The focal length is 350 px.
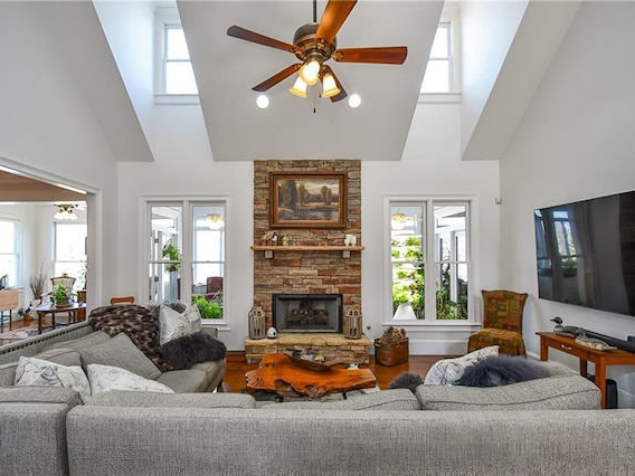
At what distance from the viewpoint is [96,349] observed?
7.94 feet

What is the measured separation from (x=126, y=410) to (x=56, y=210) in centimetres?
862

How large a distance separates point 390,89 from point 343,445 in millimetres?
4032

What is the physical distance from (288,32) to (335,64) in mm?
614

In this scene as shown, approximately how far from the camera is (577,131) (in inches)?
143

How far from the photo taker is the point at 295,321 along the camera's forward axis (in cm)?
500

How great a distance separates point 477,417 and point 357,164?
4.05 meters

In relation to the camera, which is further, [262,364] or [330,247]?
[330,247]

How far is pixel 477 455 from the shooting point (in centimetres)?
131

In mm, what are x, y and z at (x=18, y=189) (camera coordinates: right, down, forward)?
(-4083, -663, 4753)

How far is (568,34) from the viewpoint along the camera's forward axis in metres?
3.66

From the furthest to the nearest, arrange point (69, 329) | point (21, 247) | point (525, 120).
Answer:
point (21, 247) → point (525, 120) → point (69, 329)

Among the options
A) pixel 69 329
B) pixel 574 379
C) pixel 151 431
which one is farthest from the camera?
pixel 69 329

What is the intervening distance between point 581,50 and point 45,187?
21.5 ft

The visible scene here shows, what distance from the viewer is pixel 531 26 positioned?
3.63m

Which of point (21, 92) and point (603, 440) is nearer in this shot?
point (603, 440)

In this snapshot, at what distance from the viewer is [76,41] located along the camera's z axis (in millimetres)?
3603

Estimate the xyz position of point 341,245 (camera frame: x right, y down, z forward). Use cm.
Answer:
(33, 10, 497)

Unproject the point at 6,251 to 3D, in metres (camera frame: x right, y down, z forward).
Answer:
(-6.56, 0.30, 7.33)

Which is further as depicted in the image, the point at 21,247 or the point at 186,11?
the point at 21,247

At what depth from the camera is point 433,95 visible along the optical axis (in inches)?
198

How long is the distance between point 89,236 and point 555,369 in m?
4.93

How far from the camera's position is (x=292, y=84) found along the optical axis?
169 inches
